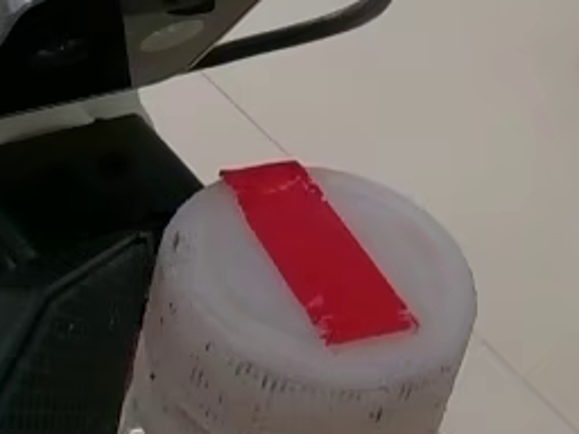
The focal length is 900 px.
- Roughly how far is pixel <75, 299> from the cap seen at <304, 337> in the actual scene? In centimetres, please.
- 2.7 cm
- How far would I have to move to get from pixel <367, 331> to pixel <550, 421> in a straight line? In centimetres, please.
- 24.7 cm
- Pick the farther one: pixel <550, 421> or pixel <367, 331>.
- pixel <550, 421>
